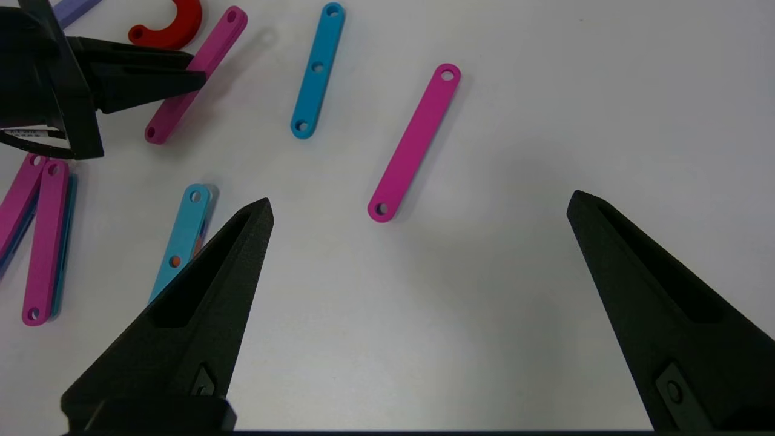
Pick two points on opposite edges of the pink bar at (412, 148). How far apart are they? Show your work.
Real size ≈ 13.0 cm
Edges: (376, 220), (454, 65)
Size in the image = sqrt((454 - 376)^2 + (220 - 65)^2) = 174 px
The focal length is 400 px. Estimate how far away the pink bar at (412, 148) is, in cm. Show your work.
Depth = focal length * real size / size in the image = 400 * 13.0 / 174 = 29.9 cm
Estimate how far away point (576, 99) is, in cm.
29.0
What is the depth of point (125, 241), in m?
0.306
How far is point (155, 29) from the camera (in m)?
0.343
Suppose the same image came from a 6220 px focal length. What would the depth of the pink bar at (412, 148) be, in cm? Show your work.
Depth = focal length * real size / size in the image = 6220 * 13.0 / 174 = 464.7 cm
